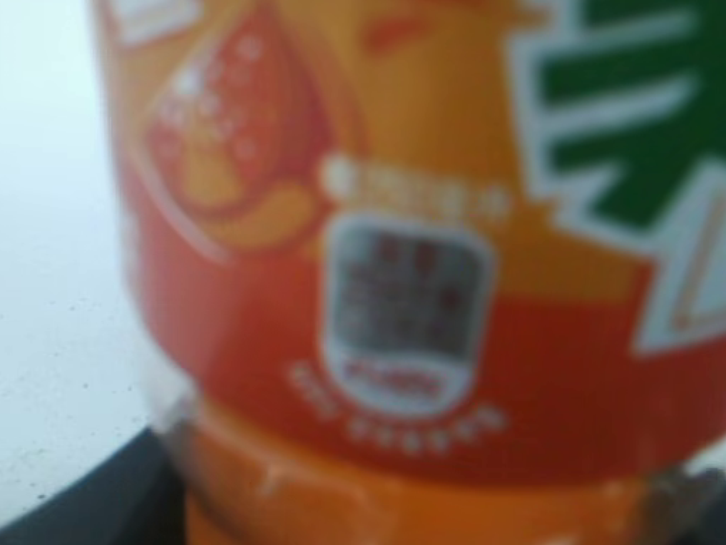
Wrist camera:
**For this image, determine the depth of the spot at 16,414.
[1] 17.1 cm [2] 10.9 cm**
1

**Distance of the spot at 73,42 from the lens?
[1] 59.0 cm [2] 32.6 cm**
2

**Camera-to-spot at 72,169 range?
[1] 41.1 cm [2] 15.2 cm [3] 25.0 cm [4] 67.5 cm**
3

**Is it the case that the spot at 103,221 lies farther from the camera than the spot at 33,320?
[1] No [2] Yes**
2

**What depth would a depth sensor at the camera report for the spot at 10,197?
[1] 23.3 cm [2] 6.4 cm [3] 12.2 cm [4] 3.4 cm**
1

